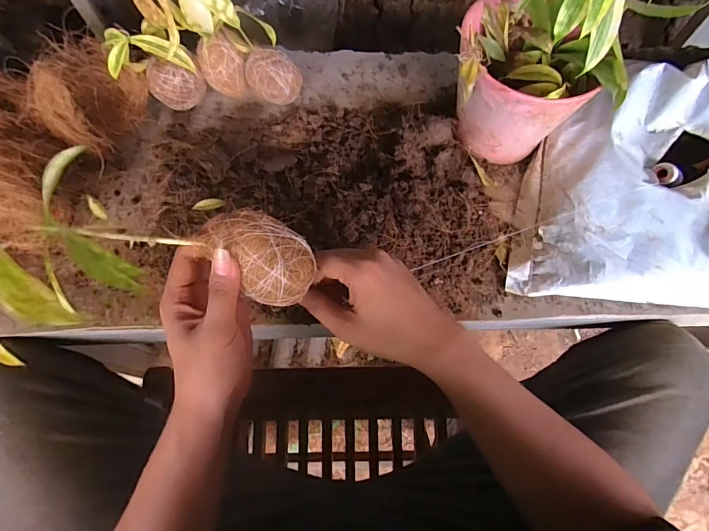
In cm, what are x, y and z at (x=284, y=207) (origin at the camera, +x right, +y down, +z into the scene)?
(-8.1, -6.8, 48.2)

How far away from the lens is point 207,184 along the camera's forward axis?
1.597ft

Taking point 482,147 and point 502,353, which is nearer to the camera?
point 482,147

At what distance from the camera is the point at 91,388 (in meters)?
0.465

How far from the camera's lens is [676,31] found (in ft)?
2.846

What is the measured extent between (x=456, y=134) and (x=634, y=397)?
0.356 meters

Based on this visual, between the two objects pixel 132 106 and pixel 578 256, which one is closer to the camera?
pixel 578 256

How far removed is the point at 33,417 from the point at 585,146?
2.124 ft

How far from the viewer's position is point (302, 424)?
589 mm

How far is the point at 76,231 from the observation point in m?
0.311

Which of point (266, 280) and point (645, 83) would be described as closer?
point (266, 280)

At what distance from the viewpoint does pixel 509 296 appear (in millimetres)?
472

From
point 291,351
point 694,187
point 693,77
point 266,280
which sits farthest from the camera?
point 291,351

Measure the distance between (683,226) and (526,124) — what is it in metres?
0.195

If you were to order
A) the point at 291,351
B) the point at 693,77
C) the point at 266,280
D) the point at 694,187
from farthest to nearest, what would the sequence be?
the point at 291,351 > the point at 693,77 > the point at 694,187 > the point at 266,280

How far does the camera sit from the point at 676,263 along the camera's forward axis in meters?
0.429

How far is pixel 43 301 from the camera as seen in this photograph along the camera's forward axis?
0.965 feet

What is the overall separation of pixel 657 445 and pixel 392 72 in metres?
0.542

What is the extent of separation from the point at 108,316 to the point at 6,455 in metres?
0.147

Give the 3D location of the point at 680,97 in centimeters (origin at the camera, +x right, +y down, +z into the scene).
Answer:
(39.8, -20.5, 49.1)

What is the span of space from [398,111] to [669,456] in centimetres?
48.9

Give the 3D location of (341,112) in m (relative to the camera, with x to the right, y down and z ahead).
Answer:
(-0.017, -0.204, 0.543)

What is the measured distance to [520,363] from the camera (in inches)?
39.39
